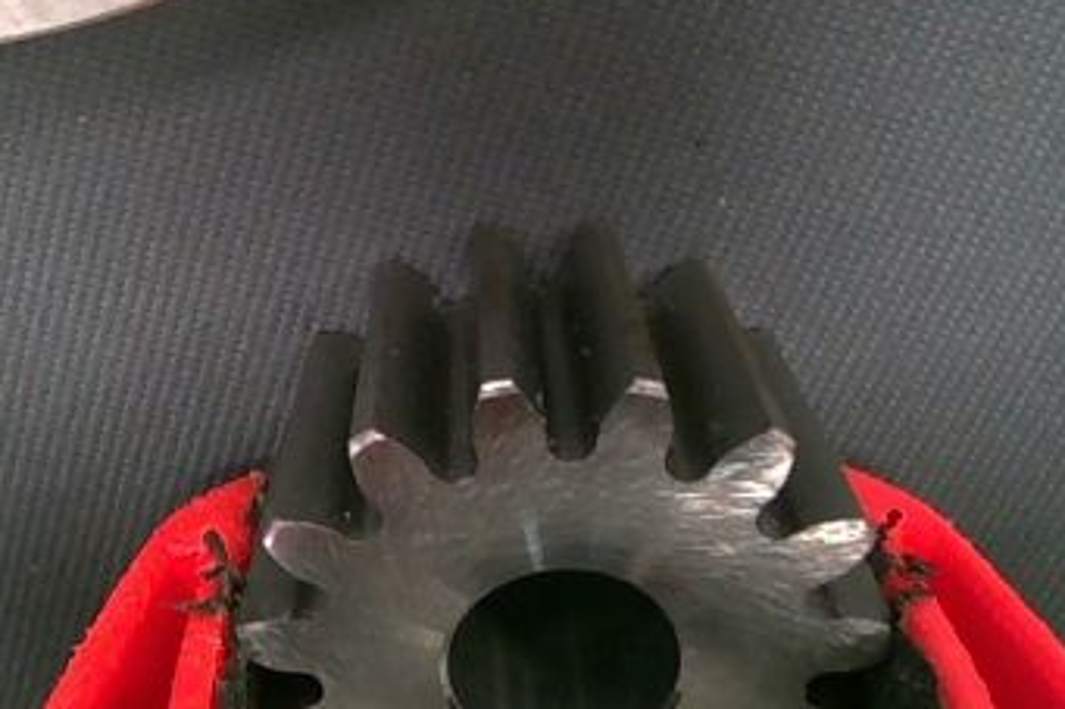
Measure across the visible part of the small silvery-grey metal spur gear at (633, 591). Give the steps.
Real size ≈ 3.9 cm
Opposite edges: (273, 475), (859, 665)
Size in pixels = √((859 - 273)² + (665 - 475)²) = 616 px
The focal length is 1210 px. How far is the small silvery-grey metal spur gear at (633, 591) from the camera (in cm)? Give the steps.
Depth = focal length · real size / size in pixels = 1210 · 3.9 / 616 = 7.7 cm
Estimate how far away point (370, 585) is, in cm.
7.5
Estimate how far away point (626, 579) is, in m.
0.074
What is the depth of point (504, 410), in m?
0.071
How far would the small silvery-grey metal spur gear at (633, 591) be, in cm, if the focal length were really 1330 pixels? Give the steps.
Depth = focal length · real size / size in pixels = 1330 · 3.9 / 616 = 8.4 cm
